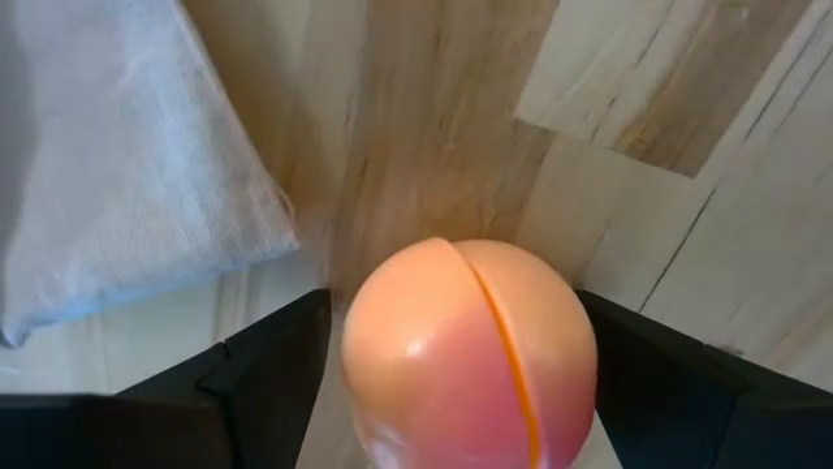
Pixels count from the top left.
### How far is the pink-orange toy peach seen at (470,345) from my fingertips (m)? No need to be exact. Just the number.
0.03

